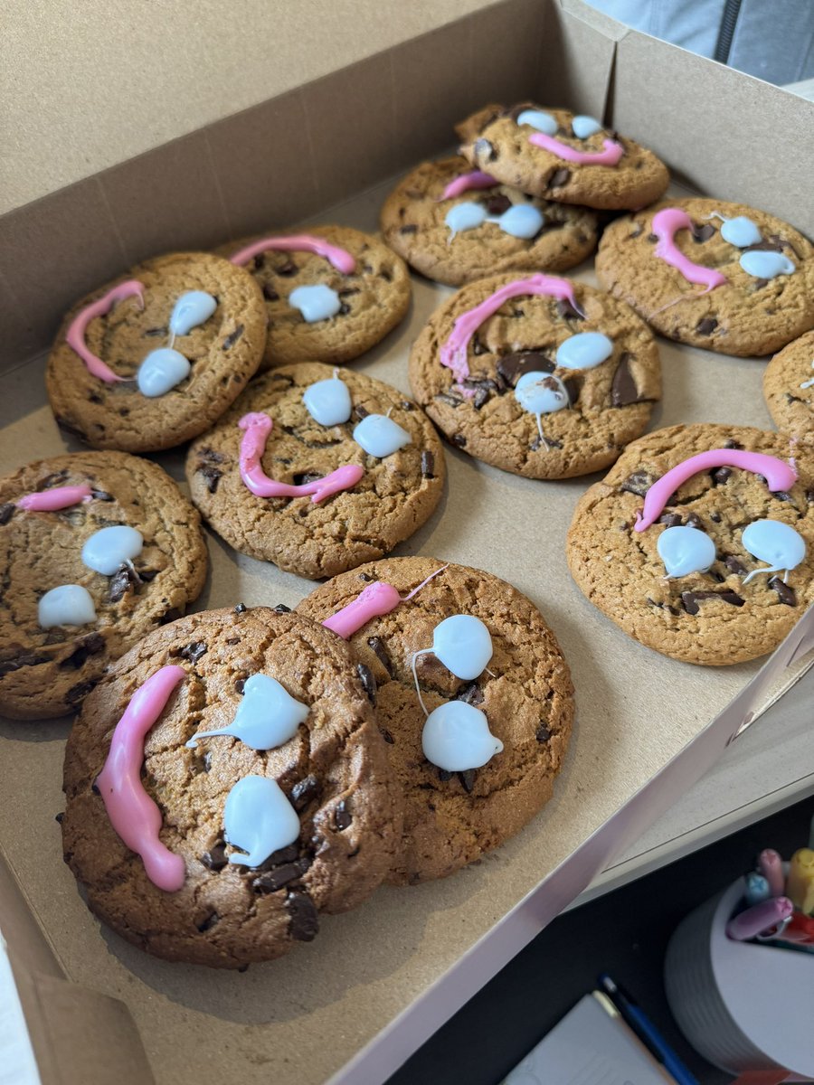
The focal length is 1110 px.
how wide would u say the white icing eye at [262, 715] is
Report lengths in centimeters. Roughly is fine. 2 cm
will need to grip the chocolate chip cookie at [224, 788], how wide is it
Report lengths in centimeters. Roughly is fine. 9 cm
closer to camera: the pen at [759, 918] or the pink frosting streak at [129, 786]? the pink frosting streak
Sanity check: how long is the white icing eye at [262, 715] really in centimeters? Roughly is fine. 3 cm
